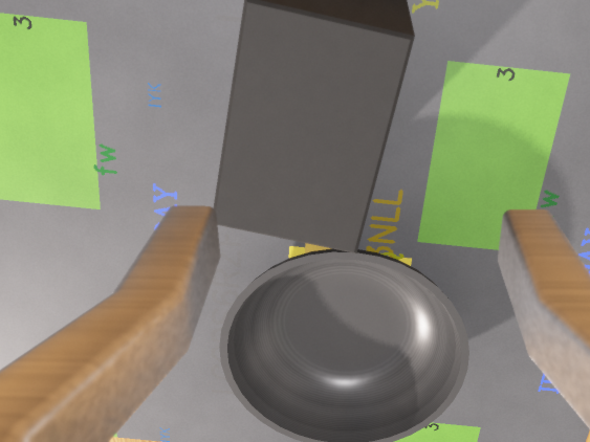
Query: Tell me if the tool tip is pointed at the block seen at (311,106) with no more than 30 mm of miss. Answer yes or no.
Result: Yes.
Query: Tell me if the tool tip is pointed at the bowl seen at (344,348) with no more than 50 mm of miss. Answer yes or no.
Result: No.
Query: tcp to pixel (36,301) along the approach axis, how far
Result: 11.1 cm.
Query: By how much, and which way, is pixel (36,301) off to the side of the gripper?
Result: Left by 13.4 cm.
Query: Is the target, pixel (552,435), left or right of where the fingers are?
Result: Right.
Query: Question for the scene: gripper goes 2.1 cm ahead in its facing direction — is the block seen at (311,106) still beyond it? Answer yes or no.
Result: Yes.
